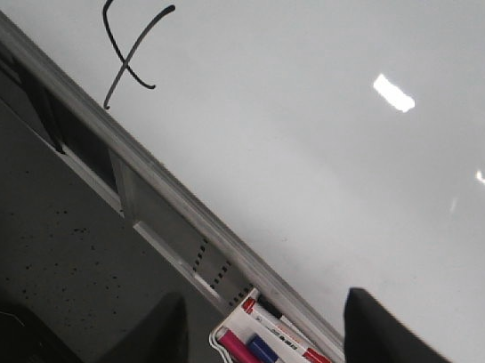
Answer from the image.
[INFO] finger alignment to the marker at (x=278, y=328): Right 0.4 inches / down 8.2 inches.
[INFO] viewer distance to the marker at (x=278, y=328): 17.7 inches.
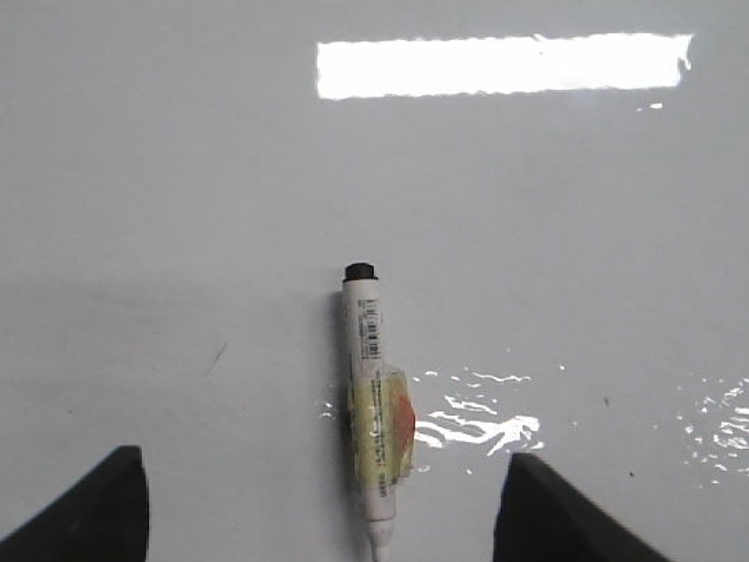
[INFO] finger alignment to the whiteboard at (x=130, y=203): Left 3.4 inches / up 0.2 inches.
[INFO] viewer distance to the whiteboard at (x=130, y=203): 12.2 inches.
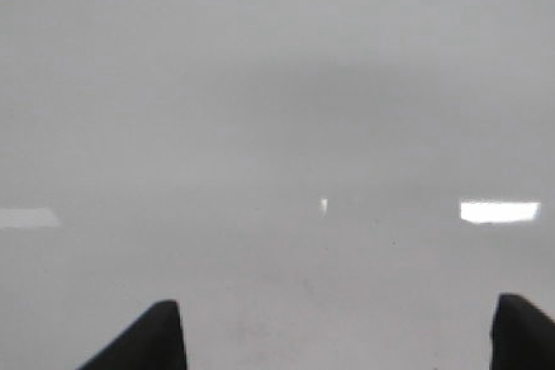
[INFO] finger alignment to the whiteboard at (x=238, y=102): Left 1.8 inches / up 0.0 inches.
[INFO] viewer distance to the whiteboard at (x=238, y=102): 11.4 inches.
